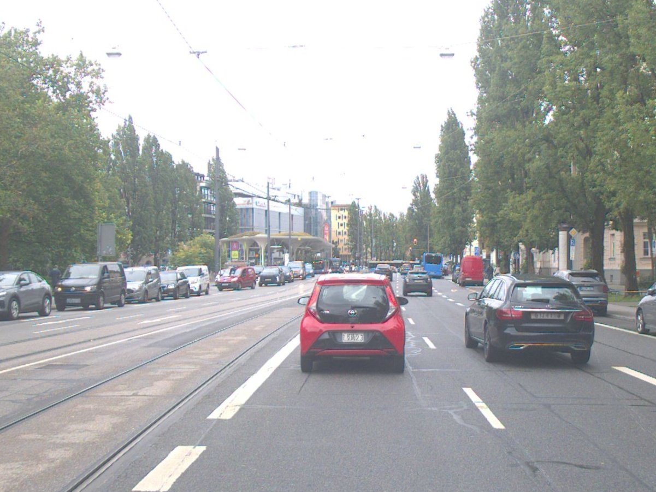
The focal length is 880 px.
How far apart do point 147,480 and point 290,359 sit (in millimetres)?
8840

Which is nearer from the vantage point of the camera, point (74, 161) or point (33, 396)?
point (33, 396)

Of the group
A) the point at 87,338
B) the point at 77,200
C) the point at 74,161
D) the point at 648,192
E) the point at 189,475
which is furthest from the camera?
the point at 77,200

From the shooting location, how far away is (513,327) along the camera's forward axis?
544 inches

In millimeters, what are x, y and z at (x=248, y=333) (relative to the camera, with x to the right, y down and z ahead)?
(-1919, 2031, 21414)

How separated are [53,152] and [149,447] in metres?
59.2

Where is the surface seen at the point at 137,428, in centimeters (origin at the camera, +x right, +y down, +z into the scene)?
(-186, 170, 869)

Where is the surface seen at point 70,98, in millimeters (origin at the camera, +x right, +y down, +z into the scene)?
(-20278, -11077, 71175)

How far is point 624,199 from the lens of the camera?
36.9 metres

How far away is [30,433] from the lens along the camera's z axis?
8.41 metres

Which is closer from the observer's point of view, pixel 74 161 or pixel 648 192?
pixel 648 192

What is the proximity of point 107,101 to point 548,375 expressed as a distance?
2586 inches

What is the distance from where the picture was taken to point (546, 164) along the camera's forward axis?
51.3 metres

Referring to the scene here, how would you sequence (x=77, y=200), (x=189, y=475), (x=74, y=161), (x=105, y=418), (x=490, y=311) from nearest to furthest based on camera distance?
1. (x=189, y=475)
2. (x=105, y=418)
3. (x=490, y=311)
4. (x=74, y=161)
5. (x=77, y=200)

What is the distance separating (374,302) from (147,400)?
3883 mm

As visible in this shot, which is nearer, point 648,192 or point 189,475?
point 189,475

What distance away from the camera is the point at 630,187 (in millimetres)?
36108

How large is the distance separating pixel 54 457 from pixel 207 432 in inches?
64.2

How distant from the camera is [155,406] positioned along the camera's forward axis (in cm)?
1005

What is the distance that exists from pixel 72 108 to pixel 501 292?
62708 mm

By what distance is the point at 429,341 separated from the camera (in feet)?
63.5

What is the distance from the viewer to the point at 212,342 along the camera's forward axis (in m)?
19.0

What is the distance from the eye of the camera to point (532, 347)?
1368cm
